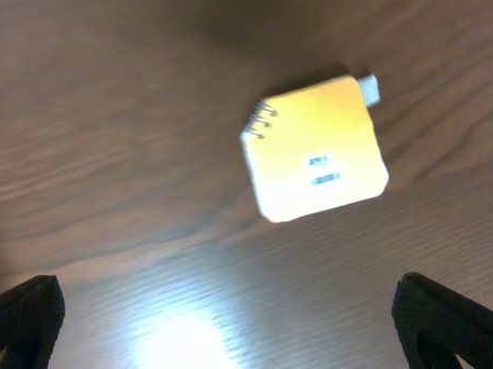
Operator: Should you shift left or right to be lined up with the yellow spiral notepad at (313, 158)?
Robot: Right
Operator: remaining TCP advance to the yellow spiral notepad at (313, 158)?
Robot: ~137 millimetres
